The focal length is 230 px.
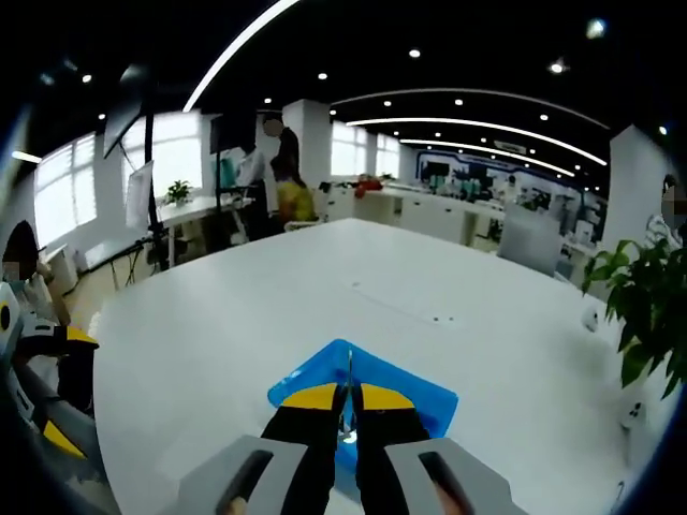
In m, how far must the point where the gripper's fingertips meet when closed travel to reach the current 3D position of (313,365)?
0.139

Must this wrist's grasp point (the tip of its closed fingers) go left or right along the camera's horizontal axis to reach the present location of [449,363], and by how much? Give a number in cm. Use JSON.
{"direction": "right", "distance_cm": 15.5}

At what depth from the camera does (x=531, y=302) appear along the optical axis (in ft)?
1.528

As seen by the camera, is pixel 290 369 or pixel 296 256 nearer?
pixel 290 369

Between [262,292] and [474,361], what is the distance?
43.9cm

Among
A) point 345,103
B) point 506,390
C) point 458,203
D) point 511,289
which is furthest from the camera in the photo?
point 345,103

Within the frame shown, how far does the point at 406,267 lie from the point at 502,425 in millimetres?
487

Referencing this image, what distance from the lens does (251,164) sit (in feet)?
6.937

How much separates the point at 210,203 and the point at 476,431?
2.567 metres

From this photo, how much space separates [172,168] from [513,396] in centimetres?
472.3

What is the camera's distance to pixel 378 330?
0.378 metres

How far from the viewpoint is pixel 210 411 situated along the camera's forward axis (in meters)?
0.208

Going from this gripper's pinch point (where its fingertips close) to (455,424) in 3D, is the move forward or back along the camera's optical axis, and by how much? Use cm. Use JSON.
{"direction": "forward", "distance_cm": 8.5}

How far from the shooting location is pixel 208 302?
427 millimetres

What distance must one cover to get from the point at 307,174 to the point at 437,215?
262.7cm

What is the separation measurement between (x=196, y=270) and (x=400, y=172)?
585.9 centimetres

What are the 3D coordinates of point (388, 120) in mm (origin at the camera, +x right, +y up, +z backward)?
(948, 3515, -4272)

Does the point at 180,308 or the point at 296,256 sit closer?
the point at 180,308

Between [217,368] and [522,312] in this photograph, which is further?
[522,312]

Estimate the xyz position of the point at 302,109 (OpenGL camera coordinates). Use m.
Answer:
(-0.783, 2.910, -3.196)

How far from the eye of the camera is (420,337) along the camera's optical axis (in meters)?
0.364

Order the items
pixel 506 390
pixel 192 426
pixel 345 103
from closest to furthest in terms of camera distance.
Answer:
pixel 192 426 < pixel 506 390 < pixel 345 103

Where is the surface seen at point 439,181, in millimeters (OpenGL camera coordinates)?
(2205, 2198, -4757)

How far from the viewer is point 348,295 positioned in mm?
483

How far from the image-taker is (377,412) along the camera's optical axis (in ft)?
0.244

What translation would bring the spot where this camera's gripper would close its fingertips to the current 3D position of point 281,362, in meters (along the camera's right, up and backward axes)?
(-0.098, -0.066, -0.178)

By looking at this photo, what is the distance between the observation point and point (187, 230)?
2481 millimetres
